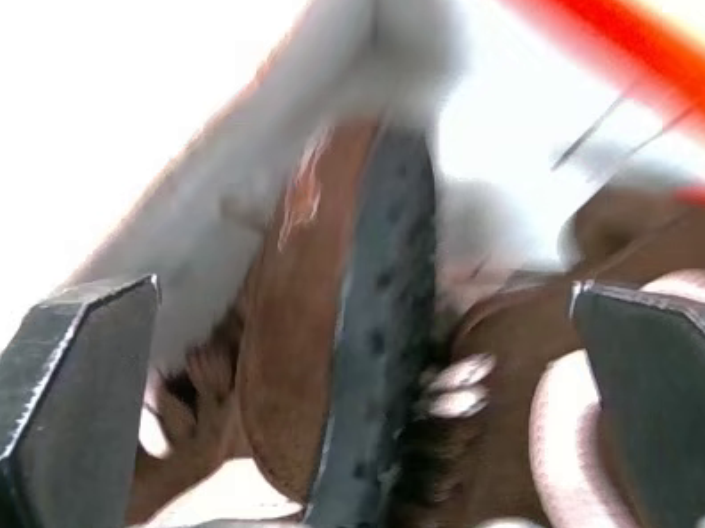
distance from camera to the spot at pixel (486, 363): 0.175 m.
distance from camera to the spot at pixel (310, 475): 0.147 m.
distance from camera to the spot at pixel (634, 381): 0.091 m.
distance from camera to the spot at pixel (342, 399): 0.149 m.
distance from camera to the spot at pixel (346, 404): 0.149 m.
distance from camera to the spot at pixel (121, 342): 0.084 m.
